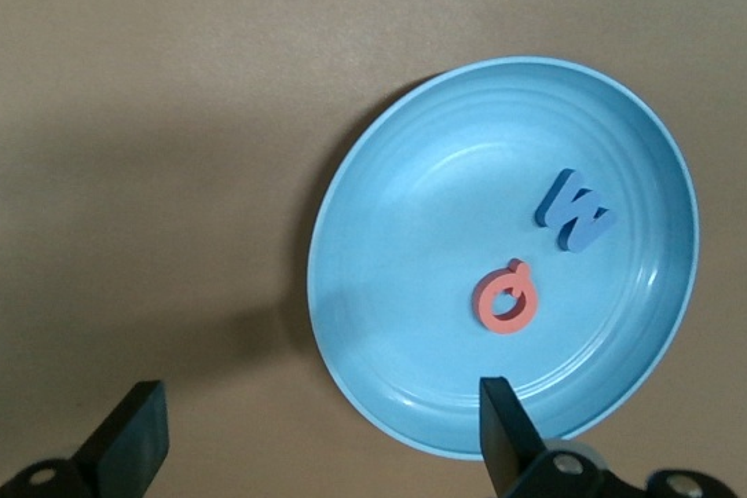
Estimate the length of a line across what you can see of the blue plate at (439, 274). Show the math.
Actual size: about 19.6 cm
Edges: (308, 298), (698, 212)
Size in the image = sqrt((698 - 308)^2 + (298 - 212)^2) = 399 px
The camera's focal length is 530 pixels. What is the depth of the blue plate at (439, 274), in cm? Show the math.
Distance = focal length * actual size / size in the image = 530 * 19.6 / 399 = 26.0 cm
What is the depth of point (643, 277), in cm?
28.4
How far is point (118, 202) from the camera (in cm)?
23.7
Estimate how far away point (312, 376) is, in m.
0.268
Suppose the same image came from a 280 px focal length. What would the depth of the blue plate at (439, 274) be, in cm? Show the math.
Distance = focal length * actual size / size in the image = 280 * 19.6 / 399 = 13.8 cm
